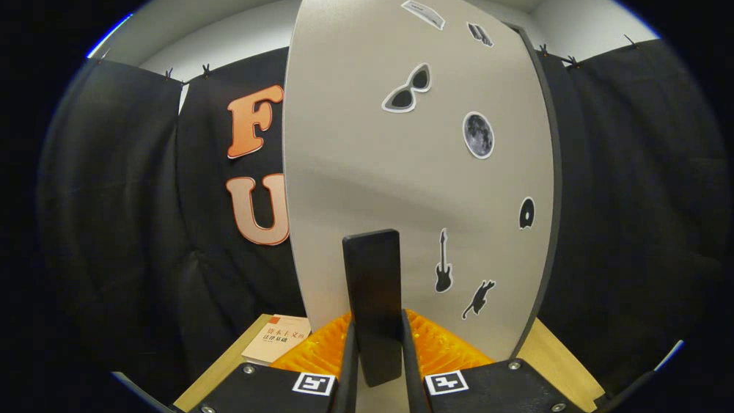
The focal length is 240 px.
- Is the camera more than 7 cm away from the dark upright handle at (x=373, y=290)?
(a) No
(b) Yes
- b
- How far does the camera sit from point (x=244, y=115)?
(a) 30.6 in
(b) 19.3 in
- a
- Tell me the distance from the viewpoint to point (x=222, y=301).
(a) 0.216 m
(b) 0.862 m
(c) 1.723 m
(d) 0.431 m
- b
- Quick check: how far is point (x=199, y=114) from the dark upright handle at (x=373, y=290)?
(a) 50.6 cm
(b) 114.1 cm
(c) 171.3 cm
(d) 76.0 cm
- b
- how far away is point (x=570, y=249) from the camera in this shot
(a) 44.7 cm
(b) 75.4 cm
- b
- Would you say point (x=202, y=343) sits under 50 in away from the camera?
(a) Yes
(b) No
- a
